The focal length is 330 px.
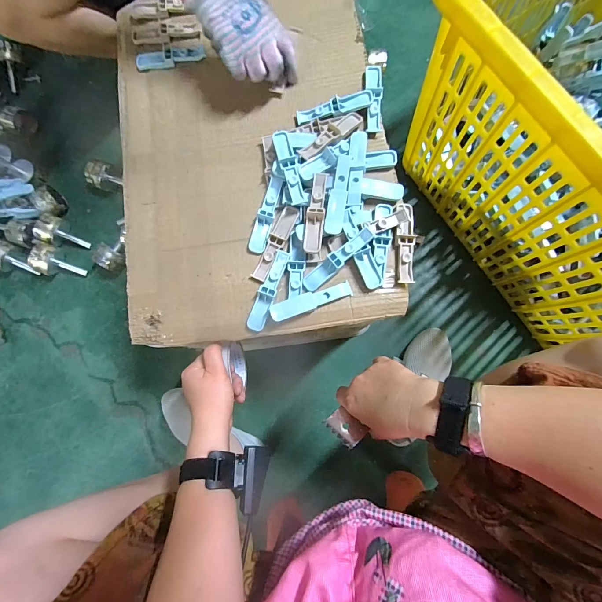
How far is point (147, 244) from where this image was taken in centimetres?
42.1

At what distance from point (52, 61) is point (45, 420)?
89.2 centimetres

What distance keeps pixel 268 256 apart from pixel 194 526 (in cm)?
28.9

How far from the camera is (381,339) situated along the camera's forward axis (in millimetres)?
694

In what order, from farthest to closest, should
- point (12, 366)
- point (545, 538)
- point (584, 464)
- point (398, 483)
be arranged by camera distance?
point (12, 366) > point (398, 483) > point (545, 538) > point (584, 464)

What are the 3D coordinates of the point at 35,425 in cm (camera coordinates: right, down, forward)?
(-56.8, 26.6, 69.9)

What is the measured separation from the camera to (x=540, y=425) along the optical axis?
0.769ft

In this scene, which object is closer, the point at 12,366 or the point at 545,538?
the point at 545,538

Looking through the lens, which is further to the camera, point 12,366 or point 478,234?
point 12,366

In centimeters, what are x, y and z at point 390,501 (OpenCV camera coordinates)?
(15.2, 34.0, 55.6)

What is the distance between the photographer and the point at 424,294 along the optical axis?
71.8cm

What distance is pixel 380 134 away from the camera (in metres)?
0.43

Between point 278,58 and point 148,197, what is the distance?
24.0 cm

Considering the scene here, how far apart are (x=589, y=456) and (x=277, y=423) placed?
1.776ft

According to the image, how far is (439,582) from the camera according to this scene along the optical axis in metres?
0.26

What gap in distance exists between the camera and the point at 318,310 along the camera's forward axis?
0.39 m

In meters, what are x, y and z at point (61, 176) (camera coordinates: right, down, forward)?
(-0.579, -0.300, 0.789)

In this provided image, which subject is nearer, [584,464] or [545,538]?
[584,464]

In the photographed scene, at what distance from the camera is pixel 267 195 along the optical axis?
16.16 inches

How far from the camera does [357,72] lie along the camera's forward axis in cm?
45.0

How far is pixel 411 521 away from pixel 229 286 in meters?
0.32

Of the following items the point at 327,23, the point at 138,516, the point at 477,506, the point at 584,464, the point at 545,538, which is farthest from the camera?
the point at 327,23

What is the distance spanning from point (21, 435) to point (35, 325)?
23.6 cm
